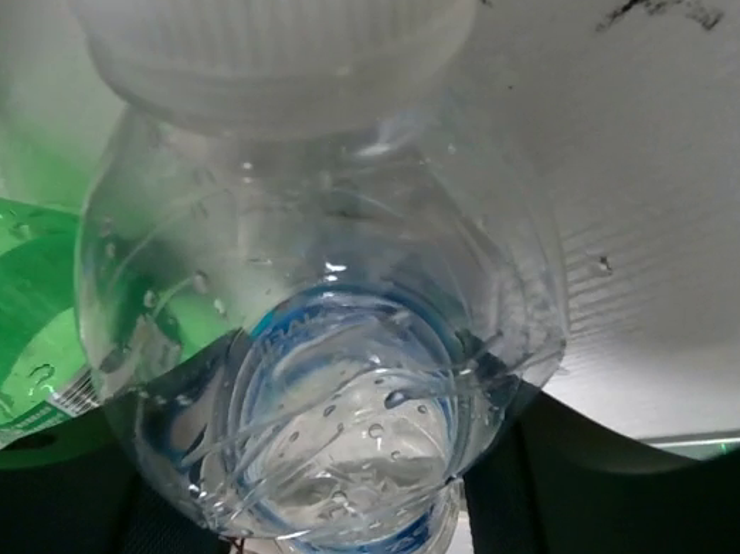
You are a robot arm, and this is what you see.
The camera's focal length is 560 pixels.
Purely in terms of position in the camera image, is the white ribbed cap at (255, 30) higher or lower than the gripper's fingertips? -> Higher
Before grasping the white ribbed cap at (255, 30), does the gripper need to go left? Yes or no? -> Yes
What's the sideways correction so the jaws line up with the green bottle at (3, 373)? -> 3 in left
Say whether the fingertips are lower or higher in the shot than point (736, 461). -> Higher
